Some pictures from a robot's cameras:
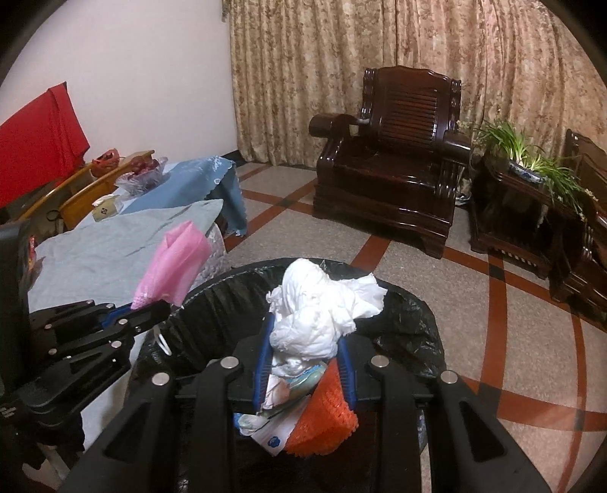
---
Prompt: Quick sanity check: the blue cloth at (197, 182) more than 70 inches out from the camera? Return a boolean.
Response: false

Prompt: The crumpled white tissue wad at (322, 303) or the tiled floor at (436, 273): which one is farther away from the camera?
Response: tiled floor

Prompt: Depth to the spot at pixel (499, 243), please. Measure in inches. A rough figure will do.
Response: 39

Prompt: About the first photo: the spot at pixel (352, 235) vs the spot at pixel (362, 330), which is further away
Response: spot at pixel (352, 235)

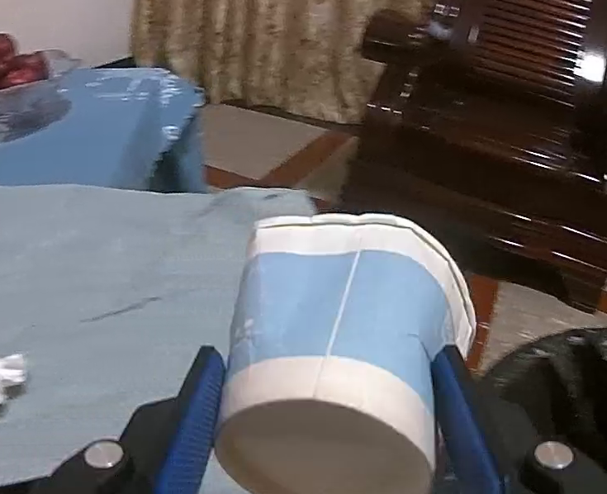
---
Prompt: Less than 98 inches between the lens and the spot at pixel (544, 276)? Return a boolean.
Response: true

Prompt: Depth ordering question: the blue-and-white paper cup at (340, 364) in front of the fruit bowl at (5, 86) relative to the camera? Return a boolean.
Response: true

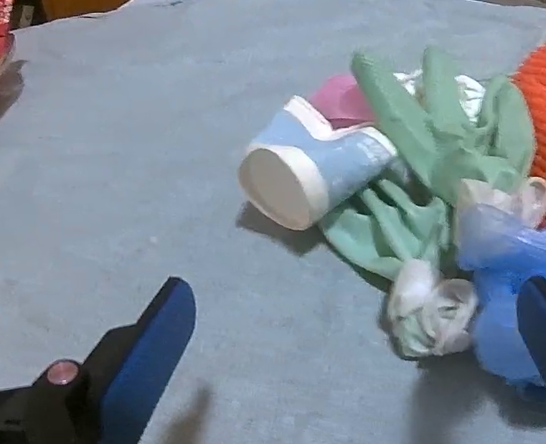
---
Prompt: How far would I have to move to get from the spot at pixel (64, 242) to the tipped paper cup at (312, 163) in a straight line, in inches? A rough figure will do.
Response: 7

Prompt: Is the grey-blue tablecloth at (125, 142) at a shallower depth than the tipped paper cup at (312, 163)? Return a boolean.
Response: false

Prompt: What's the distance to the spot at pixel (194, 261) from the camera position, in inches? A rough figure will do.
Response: 10

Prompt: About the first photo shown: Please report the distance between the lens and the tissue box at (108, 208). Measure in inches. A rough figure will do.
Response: 24

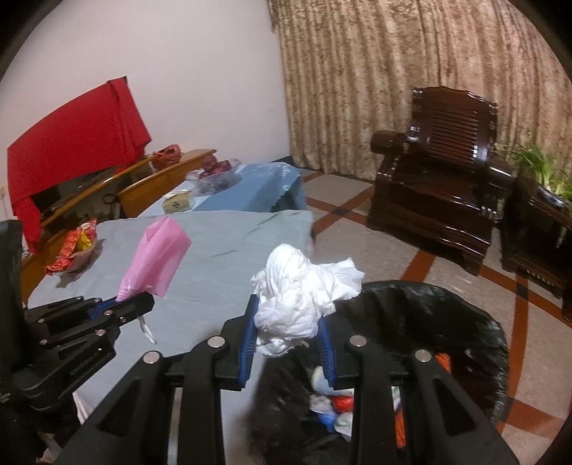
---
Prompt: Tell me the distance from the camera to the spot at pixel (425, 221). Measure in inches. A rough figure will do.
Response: 41

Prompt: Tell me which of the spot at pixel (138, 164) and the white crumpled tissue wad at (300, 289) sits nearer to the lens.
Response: white crumpled tissue wad at (300, 289)

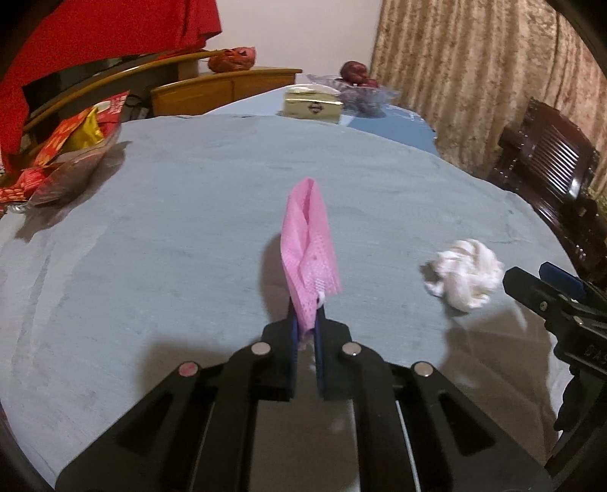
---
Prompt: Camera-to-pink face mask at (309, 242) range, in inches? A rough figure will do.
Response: 5

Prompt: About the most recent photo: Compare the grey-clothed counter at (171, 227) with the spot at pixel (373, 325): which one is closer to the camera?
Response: spot at pixel (373, 325)

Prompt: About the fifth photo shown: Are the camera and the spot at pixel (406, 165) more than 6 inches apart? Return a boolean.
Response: true

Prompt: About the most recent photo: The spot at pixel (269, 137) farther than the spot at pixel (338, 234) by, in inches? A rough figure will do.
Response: 5

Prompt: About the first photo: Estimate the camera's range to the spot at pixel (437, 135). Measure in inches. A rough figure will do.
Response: 47

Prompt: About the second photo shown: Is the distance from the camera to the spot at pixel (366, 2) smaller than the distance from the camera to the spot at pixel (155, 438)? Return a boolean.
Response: false

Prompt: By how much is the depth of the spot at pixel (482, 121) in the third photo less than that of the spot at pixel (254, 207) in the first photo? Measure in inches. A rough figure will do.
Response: 54

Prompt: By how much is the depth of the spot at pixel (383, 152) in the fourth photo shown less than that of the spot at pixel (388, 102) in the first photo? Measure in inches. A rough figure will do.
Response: 7

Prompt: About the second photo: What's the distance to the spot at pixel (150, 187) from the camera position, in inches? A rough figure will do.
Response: 35

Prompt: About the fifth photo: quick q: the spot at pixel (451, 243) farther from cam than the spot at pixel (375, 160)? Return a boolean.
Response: false

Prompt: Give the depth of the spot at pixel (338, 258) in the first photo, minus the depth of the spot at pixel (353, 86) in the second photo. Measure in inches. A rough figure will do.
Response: -41

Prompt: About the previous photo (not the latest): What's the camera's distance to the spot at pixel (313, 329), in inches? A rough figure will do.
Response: 4

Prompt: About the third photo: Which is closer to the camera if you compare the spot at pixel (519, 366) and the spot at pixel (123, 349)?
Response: spot at pixel (123, 349)

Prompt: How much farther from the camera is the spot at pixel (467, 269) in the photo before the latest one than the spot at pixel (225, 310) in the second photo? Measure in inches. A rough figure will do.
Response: 20

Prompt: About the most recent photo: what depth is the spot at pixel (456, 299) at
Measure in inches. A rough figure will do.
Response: 6

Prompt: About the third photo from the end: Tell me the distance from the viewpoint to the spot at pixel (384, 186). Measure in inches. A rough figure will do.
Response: 9

